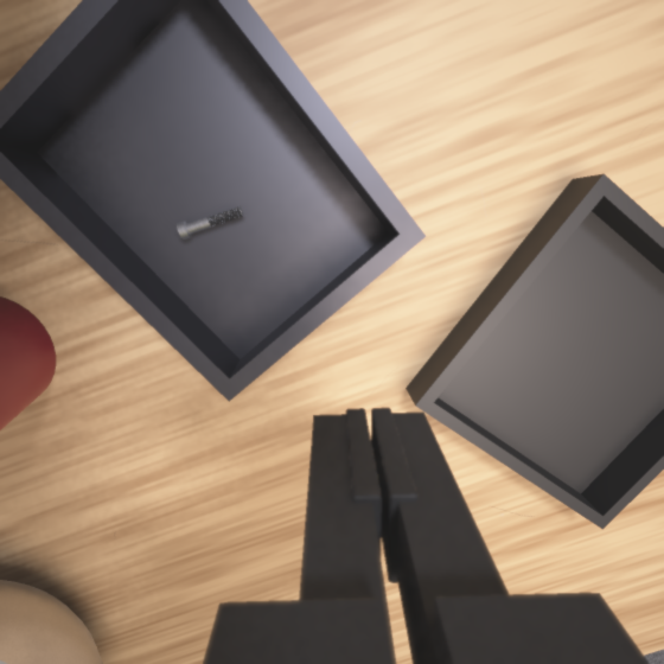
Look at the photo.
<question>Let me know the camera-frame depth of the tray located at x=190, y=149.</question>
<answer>Close to 17.7 cm.</answer>
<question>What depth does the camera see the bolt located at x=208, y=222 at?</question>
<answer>About 17.9 cm.</answer>
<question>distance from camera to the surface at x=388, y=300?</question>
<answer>Estimated at 20.2 cm.</answer>
